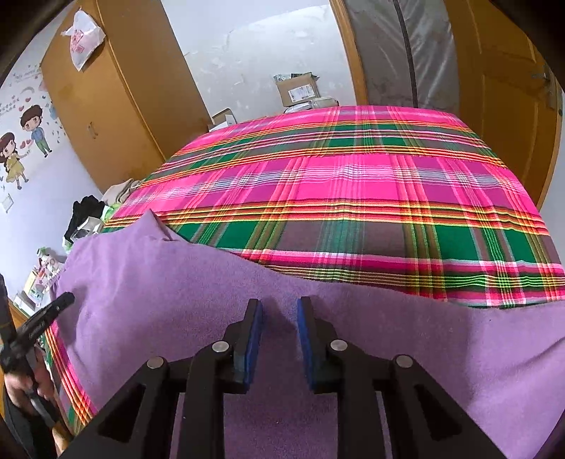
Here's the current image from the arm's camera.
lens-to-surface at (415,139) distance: 25.6 centimeters
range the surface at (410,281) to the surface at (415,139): 25.9 centimeters
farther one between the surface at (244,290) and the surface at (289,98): the surface at (289,98)
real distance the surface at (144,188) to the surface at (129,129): 72.7 centimeters
